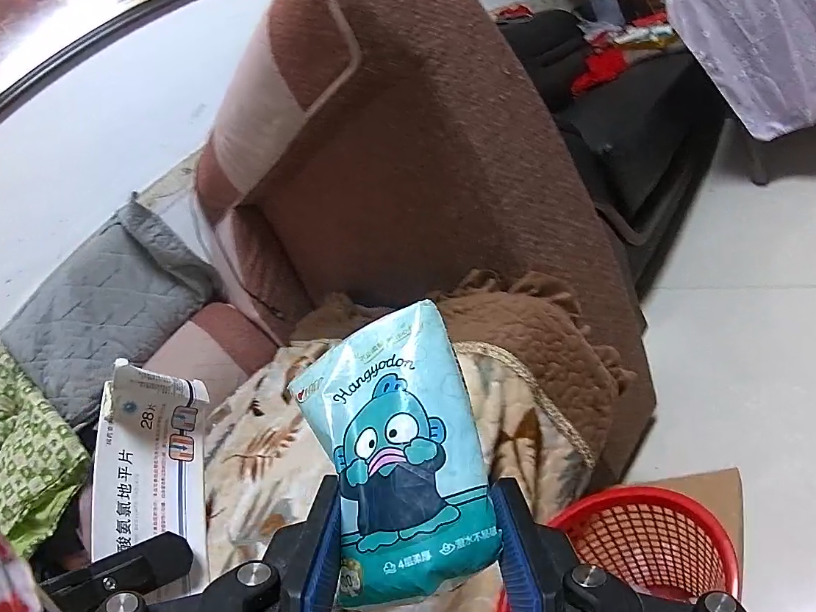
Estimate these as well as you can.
Query: How far does the teal tissue pack lie from the point of view of this shot? Roughly is fine.
Result: 4 inches
Query: dist the red basket located at (638, 569) to the teal tissue pack located at (406, 452)? Roughly is fine.
Result: 17 inches
Query: Would a 3.2 inches slot accommodate the teal tissue pack widthwise?
Result: Yep
